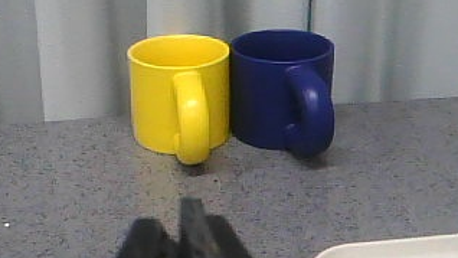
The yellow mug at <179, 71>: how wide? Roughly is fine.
Close to 8 cm.
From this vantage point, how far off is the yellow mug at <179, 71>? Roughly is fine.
Looks like 57 cm.
